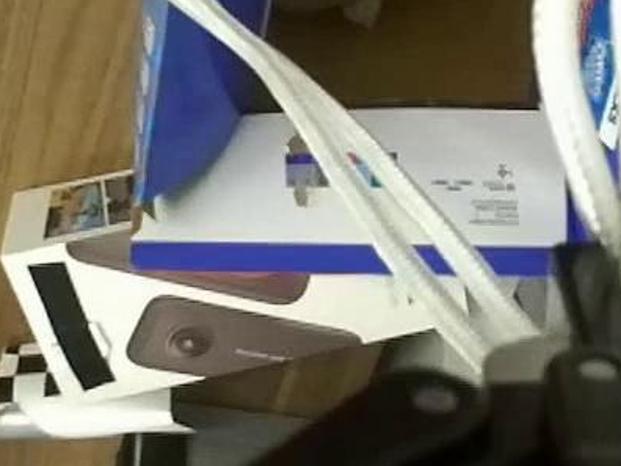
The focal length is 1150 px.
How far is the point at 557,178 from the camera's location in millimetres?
419

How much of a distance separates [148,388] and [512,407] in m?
0.537

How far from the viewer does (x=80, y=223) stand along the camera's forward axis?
0.603m

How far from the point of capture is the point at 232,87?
395mm

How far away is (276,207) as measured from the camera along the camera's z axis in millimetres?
397

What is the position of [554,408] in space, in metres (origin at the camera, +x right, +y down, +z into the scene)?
(0.026, 0.018, 0.120)

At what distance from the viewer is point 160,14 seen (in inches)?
13.54

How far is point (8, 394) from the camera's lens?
0.672 m

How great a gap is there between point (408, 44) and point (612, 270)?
0.461 m

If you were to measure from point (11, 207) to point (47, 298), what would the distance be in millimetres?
66

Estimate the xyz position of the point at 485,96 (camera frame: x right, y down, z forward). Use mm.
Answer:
(96, -75, 623)

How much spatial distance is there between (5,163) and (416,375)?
53.8 cm

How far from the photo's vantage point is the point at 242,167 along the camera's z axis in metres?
0.402

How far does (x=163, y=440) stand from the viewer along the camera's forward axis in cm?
69.5

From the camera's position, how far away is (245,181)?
0.400 meters

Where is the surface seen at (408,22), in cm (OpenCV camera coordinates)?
(5.2, -11.0, 59.5)
